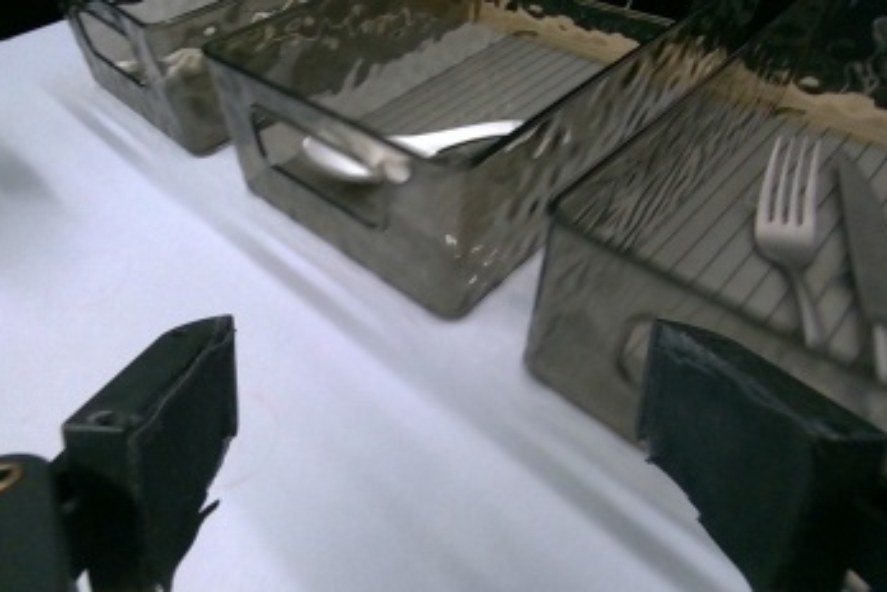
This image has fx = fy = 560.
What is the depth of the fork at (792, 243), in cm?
23.2
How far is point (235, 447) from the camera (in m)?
0.20
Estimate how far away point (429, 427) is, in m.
0.20
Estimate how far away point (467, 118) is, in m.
0.33
